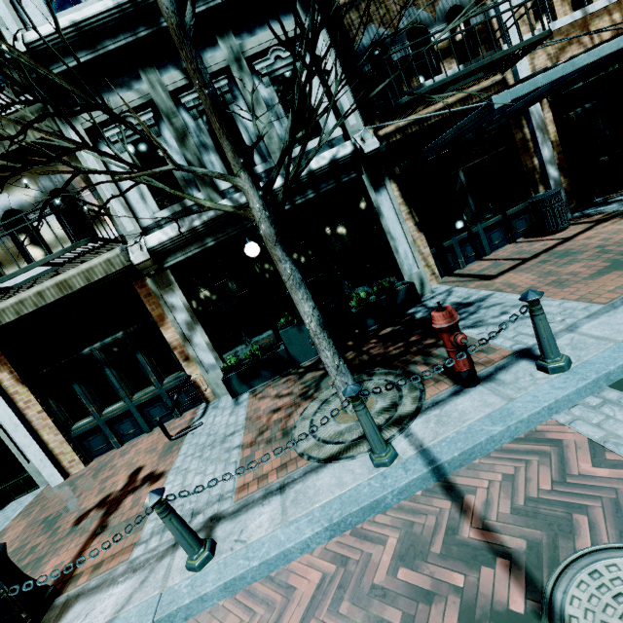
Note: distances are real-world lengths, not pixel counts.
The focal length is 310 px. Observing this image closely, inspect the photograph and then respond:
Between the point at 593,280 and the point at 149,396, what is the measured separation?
27.7ft

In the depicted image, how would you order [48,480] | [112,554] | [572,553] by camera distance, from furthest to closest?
[48,480] > [112,554] > [572,553]

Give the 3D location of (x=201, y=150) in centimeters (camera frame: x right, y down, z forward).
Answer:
(-227, -331, 640)

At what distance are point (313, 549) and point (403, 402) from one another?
72.0 inches

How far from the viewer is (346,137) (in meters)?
6.66

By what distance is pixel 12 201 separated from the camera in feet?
20.4

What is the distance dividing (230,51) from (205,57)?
49 cm

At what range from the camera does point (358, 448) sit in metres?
3.41

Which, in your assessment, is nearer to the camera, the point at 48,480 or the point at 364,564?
the point at 364,564

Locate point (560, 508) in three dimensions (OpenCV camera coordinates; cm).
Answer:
(172, 137, 216)

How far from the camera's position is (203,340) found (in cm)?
680

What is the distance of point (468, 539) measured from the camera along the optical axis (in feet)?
7.34

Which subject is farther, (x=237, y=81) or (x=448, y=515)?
(x=237, y=81)

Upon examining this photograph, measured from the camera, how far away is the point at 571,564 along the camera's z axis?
186 cm

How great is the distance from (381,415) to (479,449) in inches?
46.7

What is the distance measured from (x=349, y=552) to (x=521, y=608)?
1199mm

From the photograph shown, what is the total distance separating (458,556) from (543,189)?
865 centimetres

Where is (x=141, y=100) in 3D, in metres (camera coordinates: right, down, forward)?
(-3.26, -4.05, 5.98)

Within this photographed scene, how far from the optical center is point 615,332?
329cm

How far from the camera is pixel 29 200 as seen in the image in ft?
20.6

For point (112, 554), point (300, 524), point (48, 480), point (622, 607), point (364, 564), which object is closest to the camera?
point (622, 607)

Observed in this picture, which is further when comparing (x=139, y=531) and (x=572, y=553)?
(x=139, y=531)

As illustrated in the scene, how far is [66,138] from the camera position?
2.38 m
